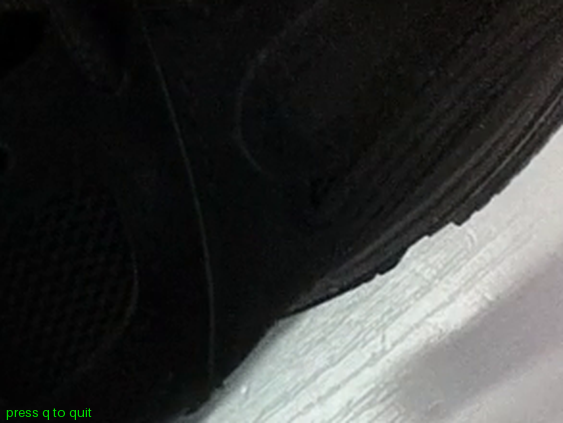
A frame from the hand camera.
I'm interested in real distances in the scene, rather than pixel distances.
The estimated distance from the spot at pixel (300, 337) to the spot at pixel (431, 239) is 37 millimeters.
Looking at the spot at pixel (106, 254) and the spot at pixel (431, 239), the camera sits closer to the spot at pixel (106, 254).
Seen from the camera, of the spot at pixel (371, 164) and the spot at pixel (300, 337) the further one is the spot at pixel (300, 337).
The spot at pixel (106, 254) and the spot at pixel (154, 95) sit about 20 millimeters from each other.
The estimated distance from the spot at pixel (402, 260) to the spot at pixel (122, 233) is 74 millimeters.
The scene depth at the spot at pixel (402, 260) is 135 millimeters.
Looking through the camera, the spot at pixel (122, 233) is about 75 millimeters away.
